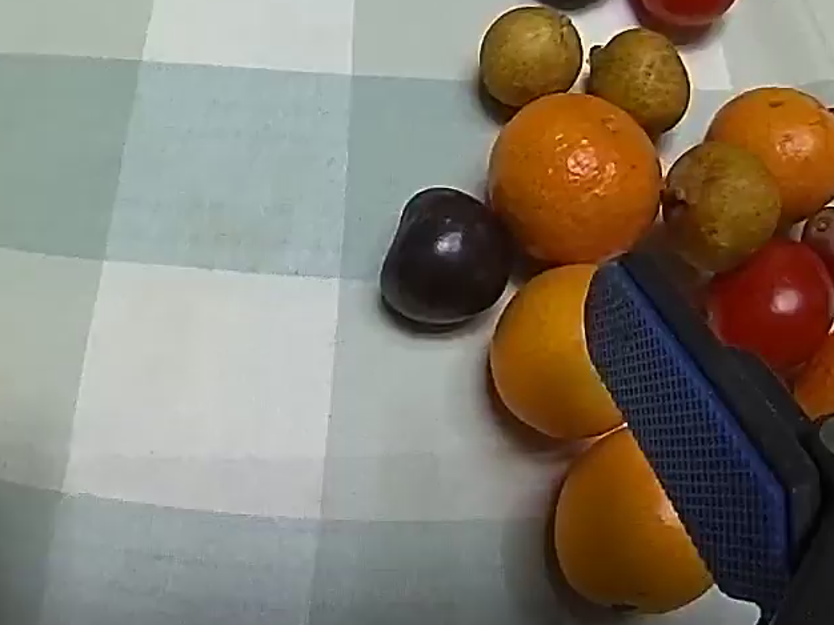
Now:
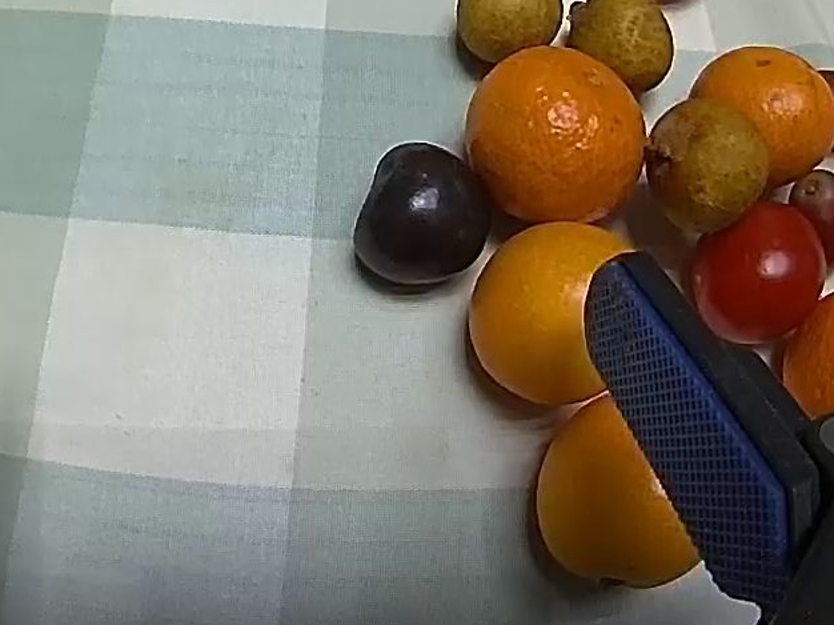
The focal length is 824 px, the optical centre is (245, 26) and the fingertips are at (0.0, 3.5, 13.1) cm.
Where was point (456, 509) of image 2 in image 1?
[476, 539]
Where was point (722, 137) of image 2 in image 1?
[735, 180]
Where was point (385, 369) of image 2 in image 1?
[409, 406]
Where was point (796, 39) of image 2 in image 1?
[809, 76]
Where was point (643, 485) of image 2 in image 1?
[656, 512]
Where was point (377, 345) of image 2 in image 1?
[401, 383]
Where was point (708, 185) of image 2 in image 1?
[720, 227]
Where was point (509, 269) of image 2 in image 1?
[529, 309]
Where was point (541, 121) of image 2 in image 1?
[560, 168]
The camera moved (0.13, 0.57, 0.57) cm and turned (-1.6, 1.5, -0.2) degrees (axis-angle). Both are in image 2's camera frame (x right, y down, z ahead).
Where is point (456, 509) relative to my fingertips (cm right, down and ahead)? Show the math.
In image 1: (476, 539)
Lens distortion: too large to triangulate
Depth ≈ 13.9 cm
Right of the camera ≈ 4.2 cm
Down from the camera ≈ 9.6 cm
Offset = (right, down, depth) − fingertips = (4.2, 9.6, 13.9) − (0.0, 3.5, 13.1) = (4.2, 6.1, 0.8) cm
Between the fingers? no
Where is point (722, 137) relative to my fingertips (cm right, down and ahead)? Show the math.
In image 1: (735, 180)
Lens distortion: too large to triangulate
Depth ≈ 14.2 cm
Right of the camera ≈ 9.4 cm
Down from the camera ≈ 2.2 cm
Offset = (right, down, depth) − fingertips = (9.4, 2.2, 14.2) − (0.0, 3.5, 13.1) = (9.4, -1.3, 1.1) cm
Between the fingers? no
